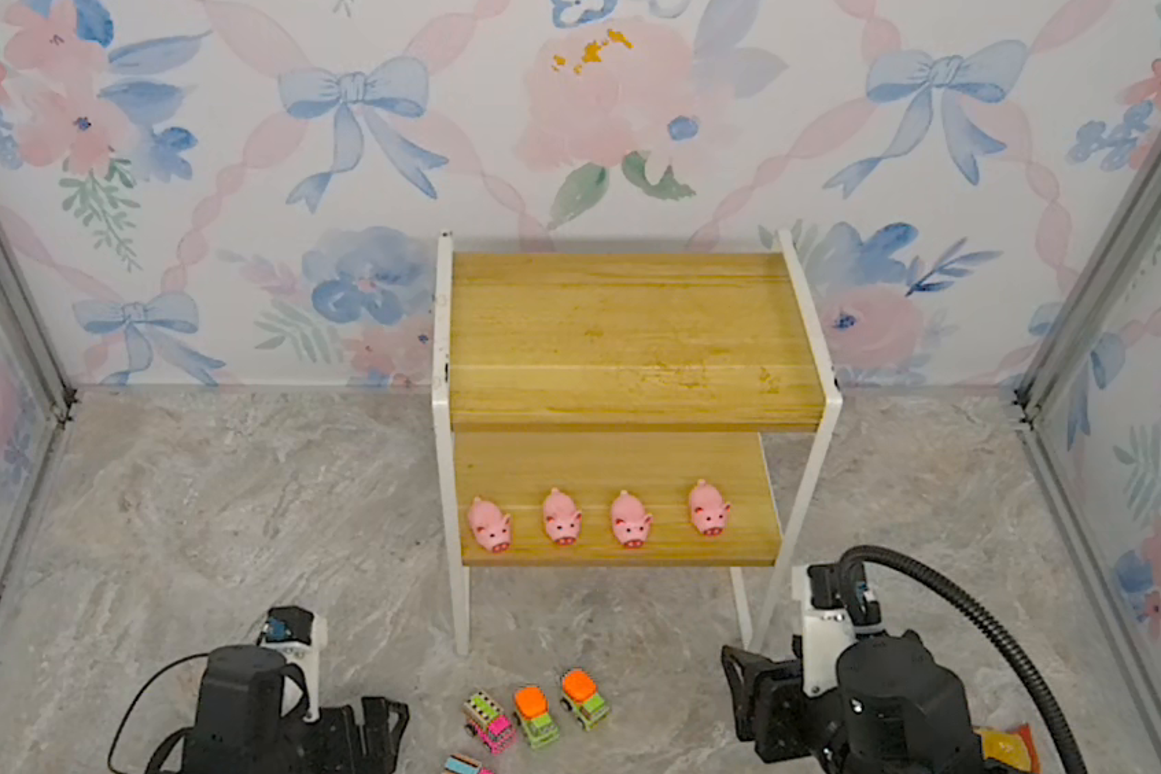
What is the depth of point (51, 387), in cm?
122.6
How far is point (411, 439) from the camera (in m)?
1.180
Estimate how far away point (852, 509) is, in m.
1.122
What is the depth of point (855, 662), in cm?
62.4
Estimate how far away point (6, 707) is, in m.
0.975
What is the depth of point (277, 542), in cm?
109.4
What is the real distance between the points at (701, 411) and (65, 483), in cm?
75.0
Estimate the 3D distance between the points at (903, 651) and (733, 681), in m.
0.186
